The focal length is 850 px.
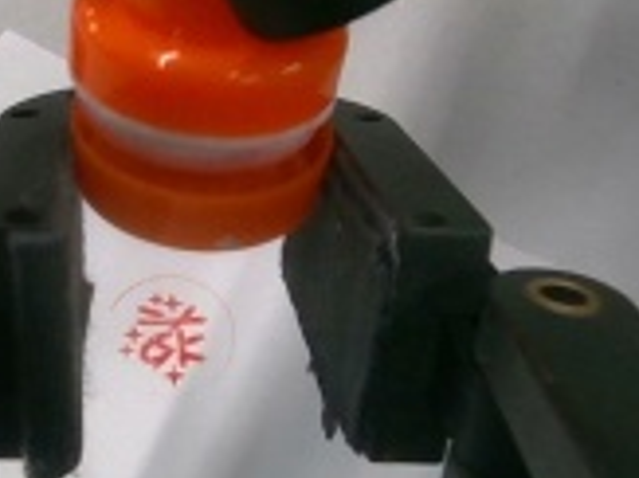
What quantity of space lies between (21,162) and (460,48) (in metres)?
0.14

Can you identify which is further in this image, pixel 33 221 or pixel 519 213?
pixel 519 213

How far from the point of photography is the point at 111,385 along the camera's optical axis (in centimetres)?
14.7

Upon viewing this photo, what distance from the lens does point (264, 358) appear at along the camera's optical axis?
15.5 centimetres

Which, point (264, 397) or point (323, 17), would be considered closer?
point (323, 17)

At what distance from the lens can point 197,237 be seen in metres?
0.09

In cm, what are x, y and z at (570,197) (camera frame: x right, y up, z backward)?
(4.8, 0.8, -18.2)

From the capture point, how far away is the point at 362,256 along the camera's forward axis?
0.272ft

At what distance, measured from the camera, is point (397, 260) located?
7.8 cm

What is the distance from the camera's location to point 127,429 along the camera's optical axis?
144 mm

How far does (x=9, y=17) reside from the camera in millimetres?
188

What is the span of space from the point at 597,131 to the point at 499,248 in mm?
38

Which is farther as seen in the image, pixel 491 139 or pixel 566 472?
pixel 491 139

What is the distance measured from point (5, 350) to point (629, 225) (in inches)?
5.44

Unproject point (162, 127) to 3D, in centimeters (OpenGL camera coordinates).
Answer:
(-1.5, 1.0, -7.7)

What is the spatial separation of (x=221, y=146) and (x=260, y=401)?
0.262ft

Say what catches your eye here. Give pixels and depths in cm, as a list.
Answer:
- orange stamp (201, 139): 7.9 cm

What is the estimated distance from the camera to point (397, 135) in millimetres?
97
